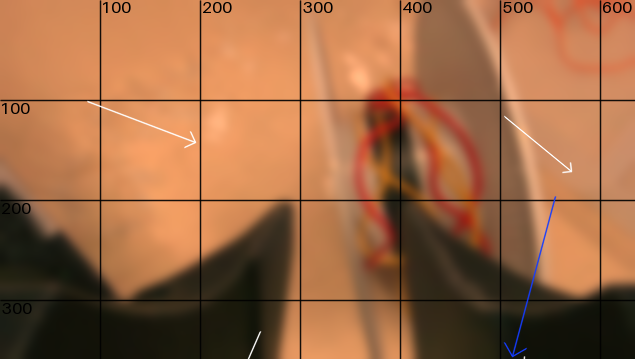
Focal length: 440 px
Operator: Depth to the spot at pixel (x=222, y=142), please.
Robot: 36.1cm
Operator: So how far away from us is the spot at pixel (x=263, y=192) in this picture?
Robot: 35.2cm
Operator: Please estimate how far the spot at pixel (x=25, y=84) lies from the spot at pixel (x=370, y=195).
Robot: 34.7cm
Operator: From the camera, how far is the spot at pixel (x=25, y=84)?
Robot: 39.0cm
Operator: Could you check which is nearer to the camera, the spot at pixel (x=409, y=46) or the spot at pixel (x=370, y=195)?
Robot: the spot at pixel (x=370, y=195)
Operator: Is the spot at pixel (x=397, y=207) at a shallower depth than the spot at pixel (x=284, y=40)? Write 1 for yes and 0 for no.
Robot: 1
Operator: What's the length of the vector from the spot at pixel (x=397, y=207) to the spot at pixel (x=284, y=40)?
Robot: 22.3cm
